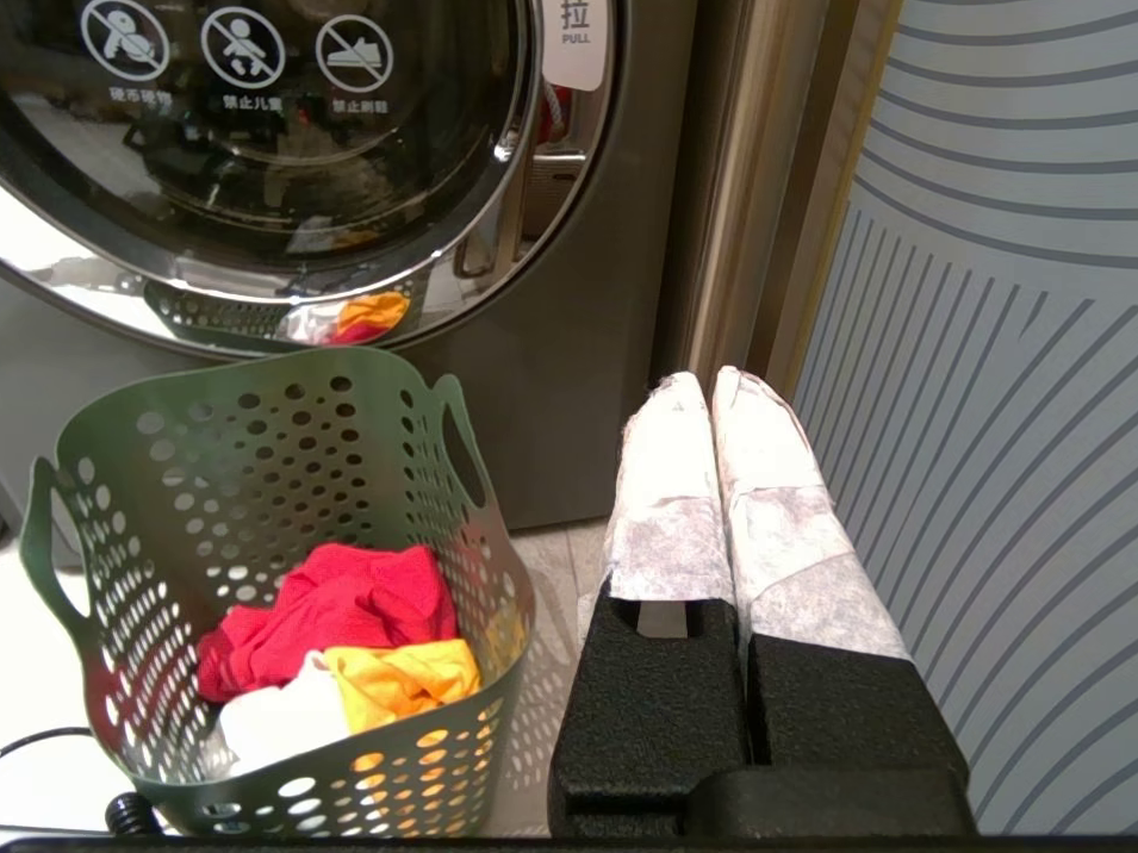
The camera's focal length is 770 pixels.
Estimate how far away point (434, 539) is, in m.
0.74
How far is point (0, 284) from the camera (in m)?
0.61
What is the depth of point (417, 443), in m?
0.72
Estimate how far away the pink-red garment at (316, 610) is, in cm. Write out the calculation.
True size ≈ 23.5 cm
Endpoints: (199, 643), (442, 577)
Size in pixels = √((442 - 199)² + (643 - 577)²) = 252 px
Depth = focal length × true size / size in pixels = 770 × 23.5 / 252 = 71.8 cm
